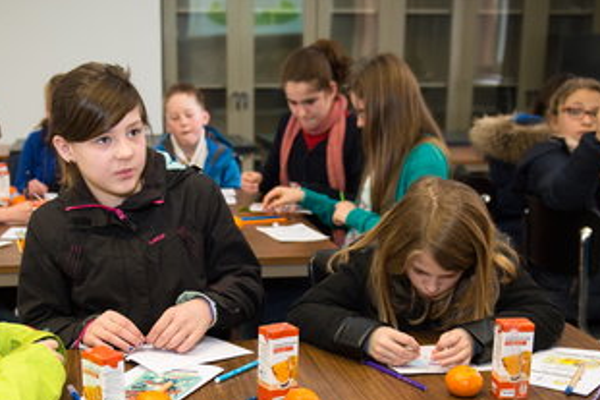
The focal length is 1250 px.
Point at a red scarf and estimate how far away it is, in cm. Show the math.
Pixel: (330, 145)
Edge pixels: (286, 186), (348, 103)
Apparent size = sqrt((348 - 286)^2 + (186 - 103)^2) = 104 px
Actual size ≈ 29.0 cm
Depth = focal length * actual size / apparent size = 1250 * 29.0 / 104 = 348.6 cm
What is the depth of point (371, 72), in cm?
292.1
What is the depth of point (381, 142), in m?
2.919
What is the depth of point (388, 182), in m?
2.913
